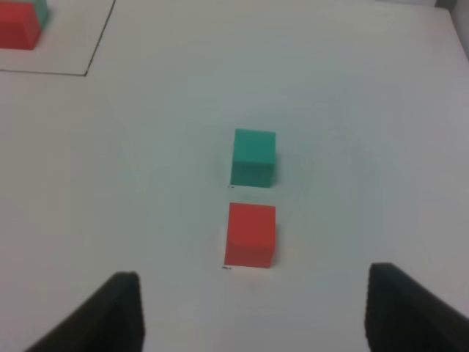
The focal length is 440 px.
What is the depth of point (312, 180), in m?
0.46
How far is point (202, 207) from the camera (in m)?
0.42
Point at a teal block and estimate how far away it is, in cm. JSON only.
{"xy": [42, 17], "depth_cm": 57.1}
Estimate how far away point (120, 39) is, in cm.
57.8
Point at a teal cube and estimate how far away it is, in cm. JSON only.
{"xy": [253, 166], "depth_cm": 41.7}
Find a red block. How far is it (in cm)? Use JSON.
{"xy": [251, 221], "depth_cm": 37.2}
